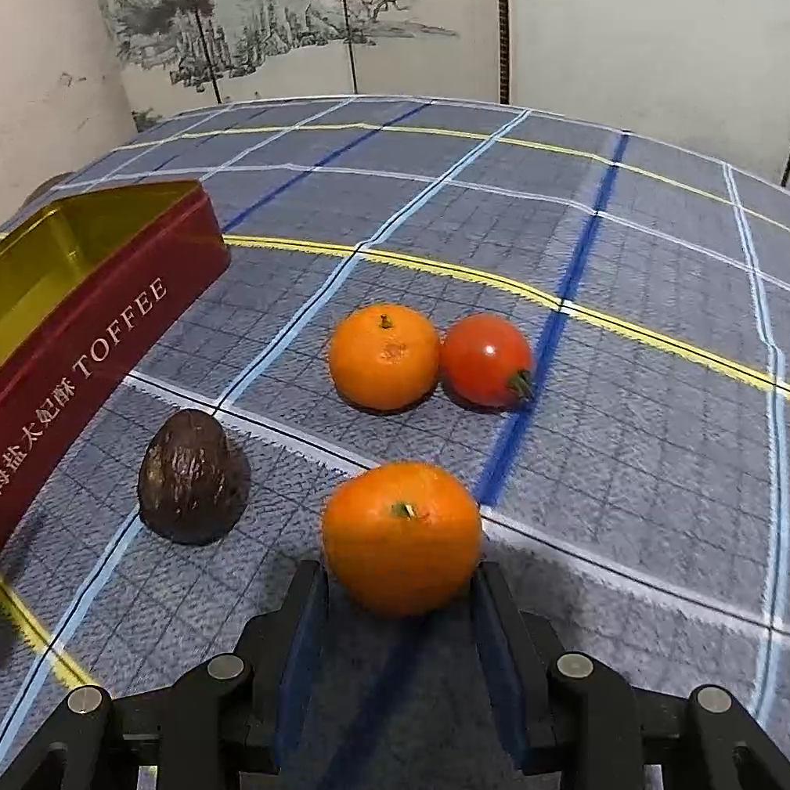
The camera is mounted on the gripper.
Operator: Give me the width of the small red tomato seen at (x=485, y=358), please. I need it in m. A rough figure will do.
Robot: 0.03 metres
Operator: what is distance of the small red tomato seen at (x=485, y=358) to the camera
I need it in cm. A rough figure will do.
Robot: 15 centimetres
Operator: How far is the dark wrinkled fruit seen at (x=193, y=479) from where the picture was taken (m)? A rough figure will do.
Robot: 0.13 metres
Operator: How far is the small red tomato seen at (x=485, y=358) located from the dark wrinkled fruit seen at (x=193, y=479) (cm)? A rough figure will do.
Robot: 9 centimetres
